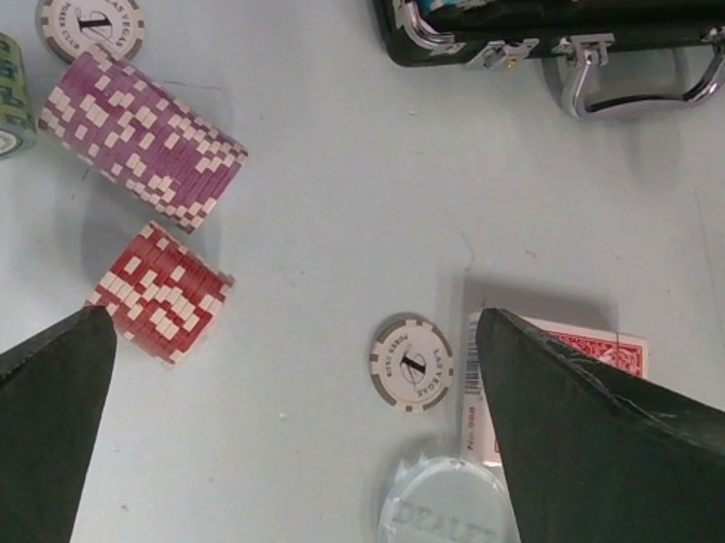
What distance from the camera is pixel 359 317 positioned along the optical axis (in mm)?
278

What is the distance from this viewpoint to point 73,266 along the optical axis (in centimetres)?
23.1

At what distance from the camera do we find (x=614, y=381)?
103mm

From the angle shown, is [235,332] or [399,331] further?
[399,331]

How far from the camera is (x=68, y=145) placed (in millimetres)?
214

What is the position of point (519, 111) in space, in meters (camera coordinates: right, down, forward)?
(0.079, -0.082, 0.331)

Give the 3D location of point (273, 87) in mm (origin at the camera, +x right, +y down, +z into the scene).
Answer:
(-40, -81, 276)

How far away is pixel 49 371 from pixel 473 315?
21.8 cm

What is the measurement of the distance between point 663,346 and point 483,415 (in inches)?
4.99

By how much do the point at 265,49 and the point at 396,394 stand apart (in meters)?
0.162

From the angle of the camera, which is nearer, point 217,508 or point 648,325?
point 217,508

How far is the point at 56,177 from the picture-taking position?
0.233m

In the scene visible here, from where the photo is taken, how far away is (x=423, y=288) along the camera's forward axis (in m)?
0.293

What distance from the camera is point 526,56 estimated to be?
12.45 inches

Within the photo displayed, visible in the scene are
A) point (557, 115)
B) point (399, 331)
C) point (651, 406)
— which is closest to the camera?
point (651, 406)

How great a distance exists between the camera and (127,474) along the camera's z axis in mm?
230

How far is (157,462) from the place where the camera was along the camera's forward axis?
0.235 meters

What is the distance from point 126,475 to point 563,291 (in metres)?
0.220

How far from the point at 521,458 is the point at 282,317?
15.3cm

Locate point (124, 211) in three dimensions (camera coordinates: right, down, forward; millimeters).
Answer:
(-94, -24, 242)

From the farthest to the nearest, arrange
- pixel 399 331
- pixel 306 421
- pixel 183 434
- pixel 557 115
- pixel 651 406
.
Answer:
pixel 557 115
pixel 399 331
pixel 306 421
pixel 183 434
pixel 651 406

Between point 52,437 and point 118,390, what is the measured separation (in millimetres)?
129

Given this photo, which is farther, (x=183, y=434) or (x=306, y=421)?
(x=306, y=421)
